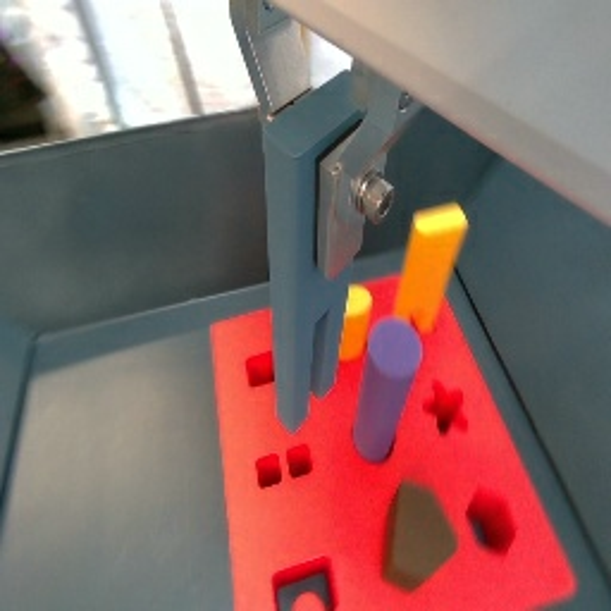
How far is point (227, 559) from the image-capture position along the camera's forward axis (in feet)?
1.007

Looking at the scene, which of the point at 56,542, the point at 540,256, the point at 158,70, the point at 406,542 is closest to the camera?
the point at 406,542

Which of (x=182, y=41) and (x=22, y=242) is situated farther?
(x=182, y=41)

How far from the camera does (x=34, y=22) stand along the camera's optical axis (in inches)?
12.43

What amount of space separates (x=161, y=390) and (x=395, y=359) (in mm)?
257

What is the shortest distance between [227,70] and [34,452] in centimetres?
35.9

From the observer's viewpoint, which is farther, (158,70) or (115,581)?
(158,70)

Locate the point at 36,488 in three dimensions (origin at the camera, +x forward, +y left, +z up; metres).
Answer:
(0.334, 0.237, -0.124)

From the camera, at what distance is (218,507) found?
327mm

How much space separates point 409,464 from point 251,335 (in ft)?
0.527

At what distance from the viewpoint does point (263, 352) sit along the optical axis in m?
0.341

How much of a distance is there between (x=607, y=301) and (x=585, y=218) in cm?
6.4

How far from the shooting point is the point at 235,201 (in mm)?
391

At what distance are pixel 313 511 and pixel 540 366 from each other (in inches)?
9.78

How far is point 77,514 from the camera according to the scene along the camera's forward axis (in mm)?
324

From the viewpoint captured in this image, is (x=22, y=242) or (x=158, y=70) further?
(x=158, y=70)

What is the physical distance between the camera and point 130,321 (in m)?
0.420

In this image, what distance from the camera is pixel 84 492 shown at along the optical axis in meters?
0.333

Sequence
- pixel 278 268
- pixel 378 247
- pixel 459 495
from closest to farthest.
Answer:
1. pixel 278 268
2. pixel 459 495
3. pixel 378 247

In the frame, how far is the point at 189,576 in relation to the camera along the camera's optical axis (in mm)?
302

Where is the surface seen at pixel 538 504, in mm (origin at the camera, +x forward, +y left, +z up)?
(277, -180, -113)

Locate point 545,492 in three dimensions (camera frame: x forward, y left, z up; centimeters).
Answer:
(33.0, -22.1, -12.6)

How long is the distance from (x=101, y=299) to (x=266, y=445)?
0.768ft
